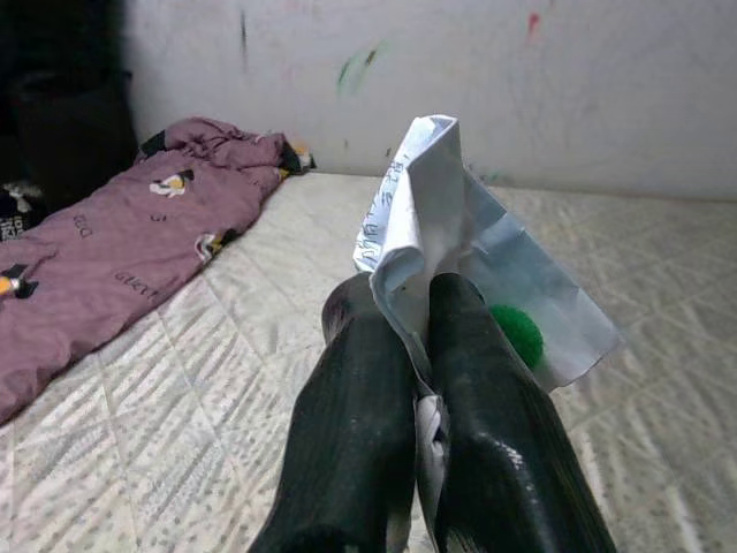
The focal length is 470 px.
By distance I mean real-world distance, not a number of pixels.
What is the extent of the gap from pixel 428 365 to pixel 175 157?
4.301 ft

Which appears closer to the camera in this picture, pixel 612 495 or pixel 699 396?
pixel 612 495

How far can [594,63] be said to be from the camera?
1.043 m

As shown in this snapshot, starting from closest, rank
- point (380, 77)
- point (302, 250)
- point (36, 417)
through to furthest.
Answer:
point (36, 417)
point (302, 250)
point (380, 77)

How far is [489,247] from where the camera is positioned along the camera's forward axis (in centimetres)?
11.1

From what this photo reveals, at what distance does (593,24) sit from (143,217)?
104.5 cm

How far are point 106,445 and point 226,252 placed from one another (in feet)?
1.481

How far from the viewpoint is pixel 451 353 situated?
66 millimetres

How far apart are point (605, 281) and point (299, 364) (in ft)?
1.762

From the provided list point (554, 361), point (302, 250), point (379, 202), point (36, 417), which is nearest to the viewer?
point (379, 202)

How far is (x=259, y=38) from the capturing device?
1.201m

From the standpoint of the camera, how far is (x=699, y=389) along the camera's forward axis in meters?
0.580

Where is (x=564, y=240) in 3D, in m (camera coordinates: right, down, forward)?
(0.395, -0.064, 0.935)

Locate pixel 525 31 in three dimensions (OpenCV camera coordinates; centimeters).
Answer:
(35.5, -53.9, 104.6)

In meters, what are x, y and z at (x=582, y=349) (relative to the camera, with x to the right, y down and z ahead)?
(0.050, 0.018, 0.109)

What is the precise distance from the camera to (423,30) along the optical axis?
1.100 meters

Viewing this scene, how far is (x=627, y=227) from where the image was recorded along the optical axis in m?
0.979

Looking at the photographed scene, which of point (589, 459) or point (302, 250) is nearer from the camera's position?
point (589, 459)

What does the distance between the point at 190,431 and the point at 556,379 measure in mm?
513

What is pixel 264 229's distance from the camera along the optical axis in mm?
990

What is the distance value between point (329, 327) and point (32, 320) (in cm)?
77.3

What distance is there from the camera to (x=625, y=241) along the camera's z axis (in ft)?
3.044

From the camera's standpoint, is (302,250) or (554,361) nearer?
(554,361)
